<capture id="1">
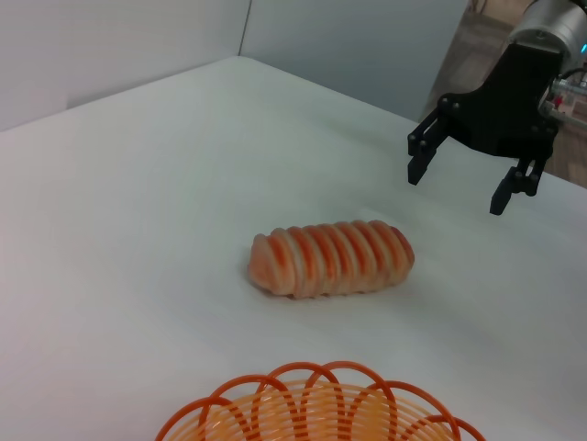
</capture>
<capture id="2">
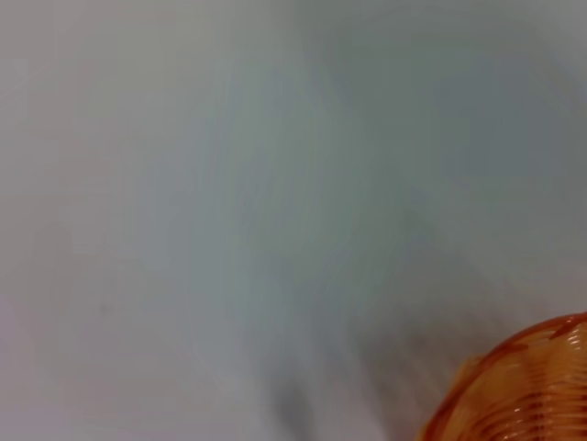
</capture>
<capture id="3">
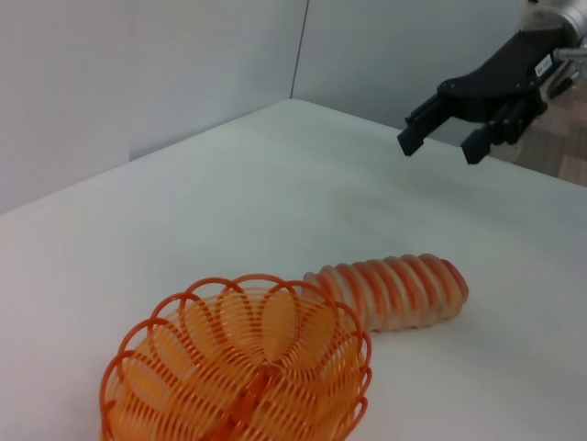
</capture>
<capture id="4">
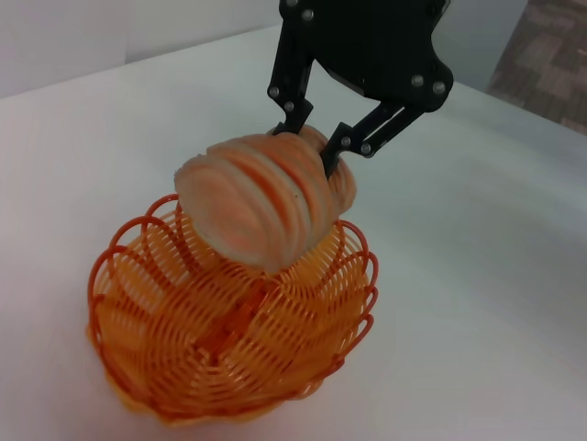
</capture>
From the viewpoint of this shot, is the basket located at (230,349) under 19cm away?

no

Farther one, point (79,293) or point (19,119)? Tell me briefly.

It's point (19,119).

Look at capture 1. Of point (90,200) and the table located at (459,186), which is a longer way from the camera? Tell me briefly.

The table located at (459,186) is the more distant one.

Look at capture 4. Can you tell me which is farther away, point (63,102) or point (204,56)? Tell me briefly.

Point (204,56) is the more distant one.

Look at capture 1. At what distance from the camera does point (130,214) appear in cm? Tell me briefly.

Its depth is about 43.7cm.

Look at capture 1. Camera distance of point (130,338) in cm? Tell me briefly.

Estimated at 33.2cm.

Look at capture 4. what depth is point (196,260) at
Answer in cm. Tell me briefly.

It's 32.1cm away.

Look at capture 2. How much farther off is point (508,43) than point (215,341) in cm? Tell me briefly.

5.4cm more distance.

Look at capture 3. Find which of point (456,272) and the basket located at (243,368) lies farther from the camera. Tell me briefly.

Point (456,272) is further.

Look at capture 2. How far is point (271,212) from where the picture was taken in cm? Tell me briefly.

22.6cm or so.

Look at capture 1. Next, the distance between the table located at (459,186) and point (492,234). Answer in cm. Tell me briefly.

Somewhere around 9.9cm.

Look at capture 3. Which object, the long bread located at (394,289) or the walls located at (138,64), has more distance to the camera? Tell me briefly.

That would be the walls.

